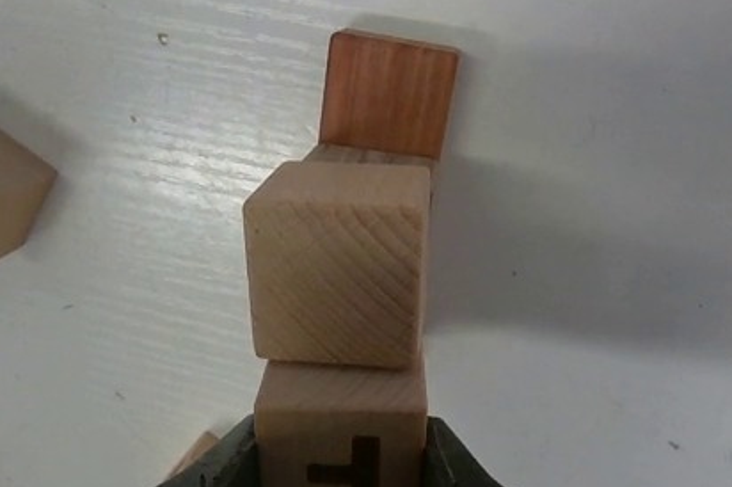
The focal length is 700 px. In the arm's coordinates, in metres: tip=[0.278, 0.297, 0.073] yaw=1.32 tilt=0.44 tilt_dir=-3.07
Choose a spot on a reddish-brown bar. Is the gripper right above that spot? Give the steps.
Reddish-brown bar: at (391, 93)
Spot straight below the gripper: (344, 435)
Gap right in the image ≈ 0.003 m
Gap up in the image ≈ 0.064 m
Image right, in the arm's axes = (cos(yaw), sin(yaw)) = (cos(1.32), sin(1.32)) = (0.248, 0.969)
Image up, in the arm's axes = (-sin(yaw), cos(yaw)) = (-0.969, 0.248)
Move = gap right * image right + gap up * image up = 0.003 * (0.248, 0.969) + 0.064 * (-0.969, 0.248) = (-0.061, 0.019) m
New position = tip + move = (0.278, 0.297) + (-0.061, 0.019) = (0.217, 0.316) m
Length of the move = sqrt((-0.061)^2 + 0.019^2) = 0.064 m
Lined up (within 0.02 m)? 0.064 >= 0.02, so no
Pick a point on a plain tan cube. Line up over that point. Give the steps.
Plain tan cube: at (333, 263)
Spot straight below the gripper: (344, 435)
Gap right in the image ≈ 0.001 m
Gap up in the image ≈ 0.043 m
Image right, in the arm's axes = (cos(yaw), sin(yaw)) = (cos(1.32), sin(1.32)) = (0.248, 0.969)
Image up, in the arm's axes = (-sin(yaw), cos(yaw)) = (-0.969, 0.248)
Move = gap right * image right + gap up * image up = 0.001 * (0.248, 0.969) + 0.043 * (-0.969, 0.248) = (-0.041, 0.012) m
New position = tip + move = (0.278, 0.297) + (-0.041, 0.012) = (0.237, 0.309) m
Length of the move = sqrt((-0.041)^2 + 0.012^2) = 0.043 m
Lined up to begin with (within 0.02 m)? 0.043 >= 0.02, so no
